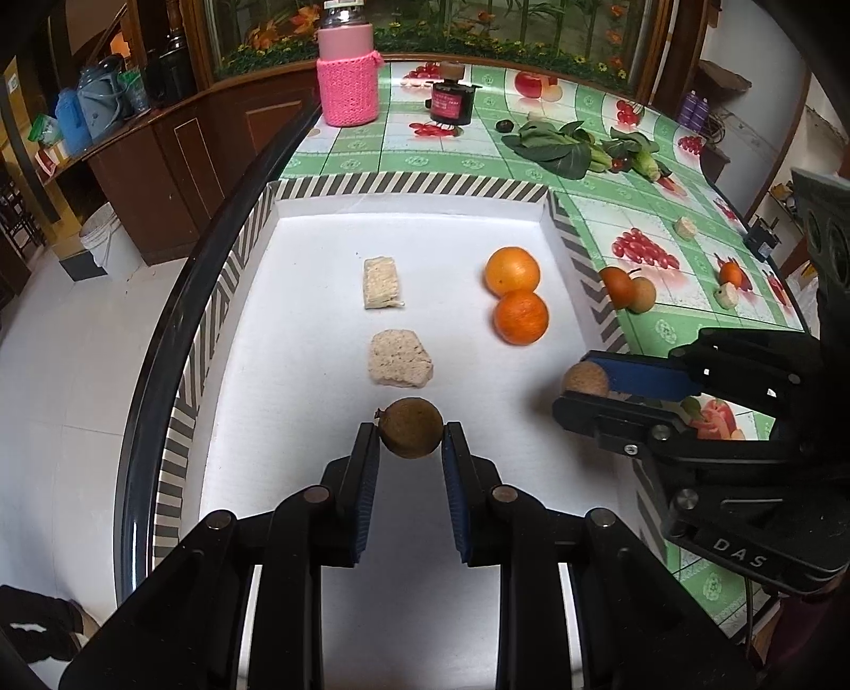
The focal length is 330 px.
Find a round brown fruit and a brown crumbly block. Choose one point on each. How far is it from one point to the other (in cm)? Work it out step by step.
Round brown fruit: pixel (411, 422), depth ≈ 11.3 cm
Brown crumbly block: pixel (399, 360), depth ≈ 16.0 cm
Difference across the image ≈ 2.1 cm
Depth difference = 16.0 - 11.3 = 4.7 cm
Total distance = √(difference across the image² + depth difference²) = √(2.1² + 4.7²) = 5.1 cm
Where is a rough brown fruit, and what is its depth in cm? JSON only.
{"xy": [644, 291], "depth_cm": 19.0}
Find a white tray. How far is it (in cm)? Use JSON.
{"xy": [408, 619], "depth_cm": 10.9}
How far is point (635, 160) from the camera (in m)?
0.34
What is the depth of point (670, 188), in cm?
34.6
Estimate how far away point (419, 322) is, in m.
0.19
